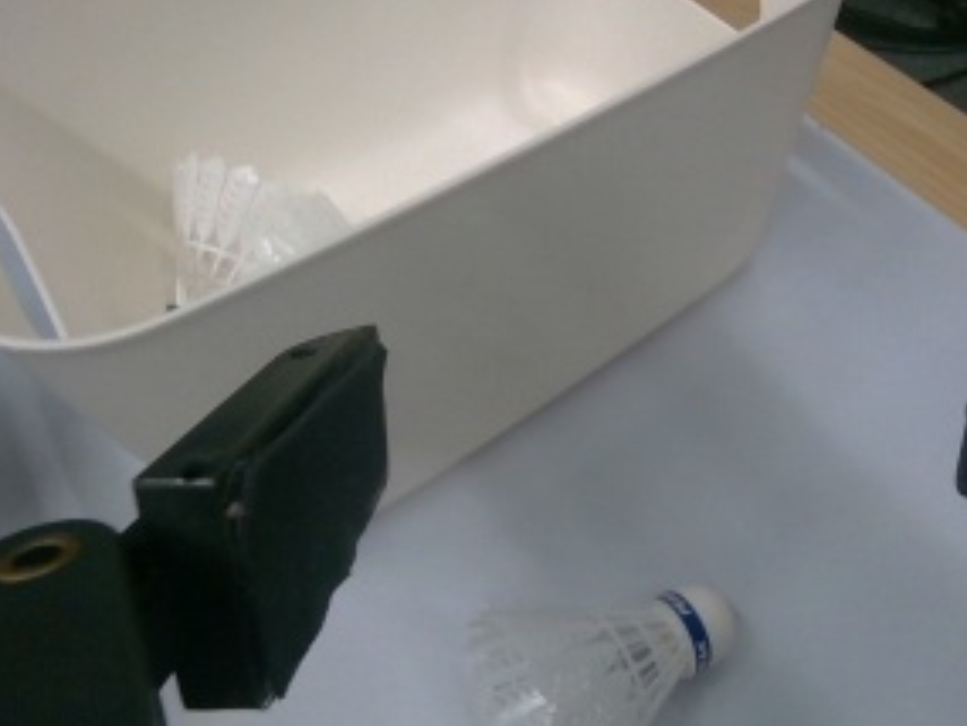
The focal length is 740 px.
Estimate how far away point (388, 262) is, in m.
0.162
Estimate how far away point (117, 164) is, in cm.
28.6
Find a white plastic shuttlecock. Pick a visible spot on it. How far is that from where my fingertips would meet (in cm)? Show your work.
Where the fingertips would meet: pixel (657, 387), depth ≈ 11.2 cm
White plastic shuttlecock: pixel (578, 676), depth ≈ 19.2 cm
Forward = object depth − fingertip depth = 19.2 − 11.2 = 8.0 cm
Right of the fingertips ≈ -1.4 cm
Down from the fingertips ≈ 8.1 cm
Straight-line distance = √(forward² + right² + down²) = √(8.0² + (-1.4)² + 8.1²) = 11.5 cm
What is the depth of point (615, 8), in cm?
33.1
